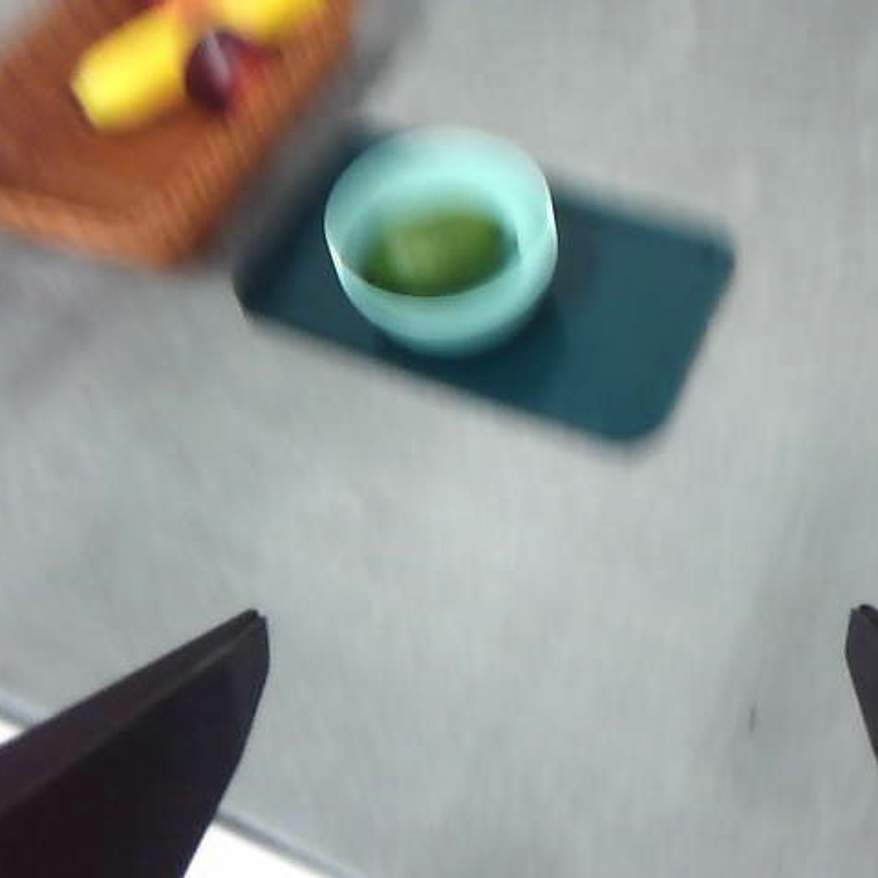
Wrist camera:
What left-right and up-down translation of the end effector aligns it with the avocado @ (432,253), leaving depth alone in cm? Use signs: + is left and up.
6.6, 0.5
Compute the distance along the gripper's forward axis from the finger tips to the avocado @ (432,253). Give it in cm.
33.5
